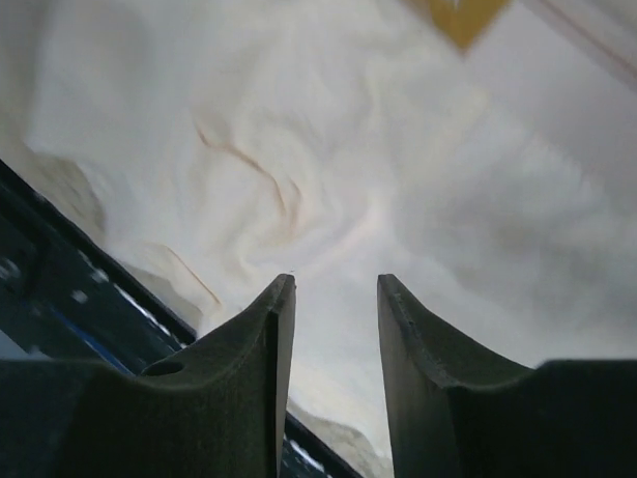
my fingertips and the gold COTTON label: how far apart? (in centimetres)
10.4cm
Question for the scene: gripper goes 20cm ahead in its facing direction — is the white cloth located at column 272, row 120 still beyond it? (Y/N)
N
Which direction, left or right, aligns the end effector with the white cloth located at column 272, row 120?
left
